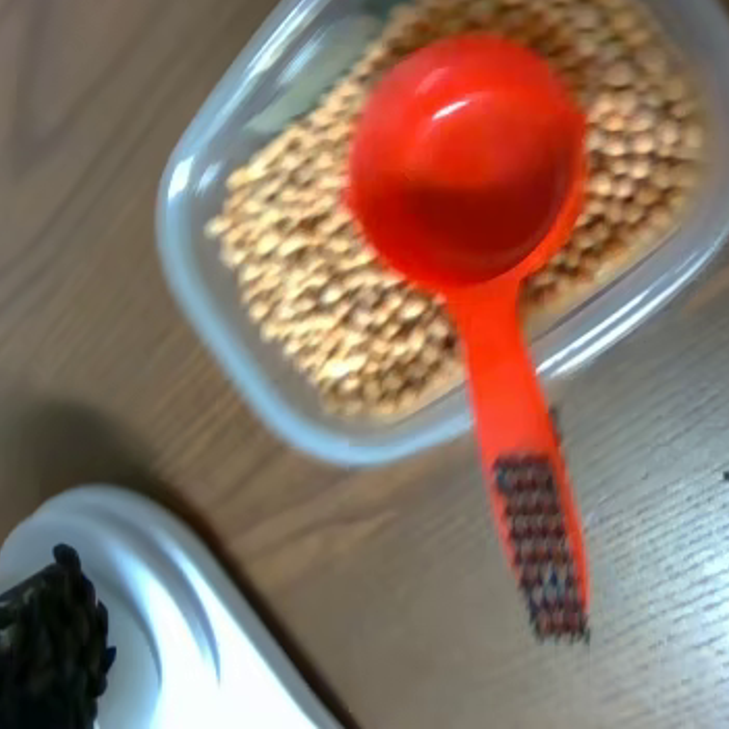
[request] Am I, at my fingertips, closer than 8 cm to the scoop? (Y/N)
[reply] N.
